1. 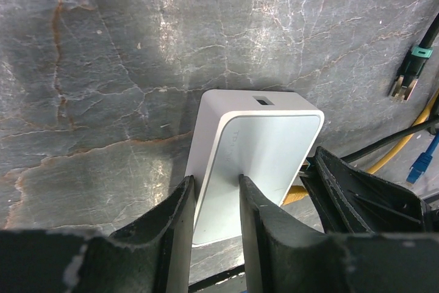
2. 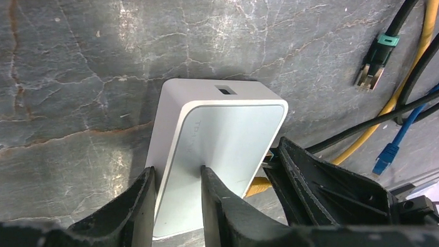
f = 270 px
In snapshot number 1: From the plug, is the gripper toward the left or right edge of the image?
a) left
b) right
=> a)
